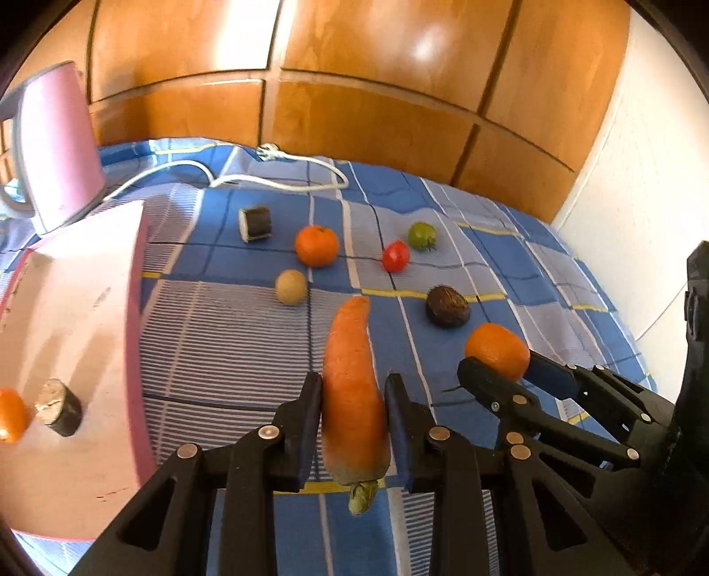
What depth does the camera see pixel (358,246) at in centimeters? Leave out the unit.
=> 27.2
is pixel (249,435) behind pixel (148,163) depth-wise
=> No
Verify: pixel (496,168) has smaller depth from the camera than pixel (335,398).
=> No
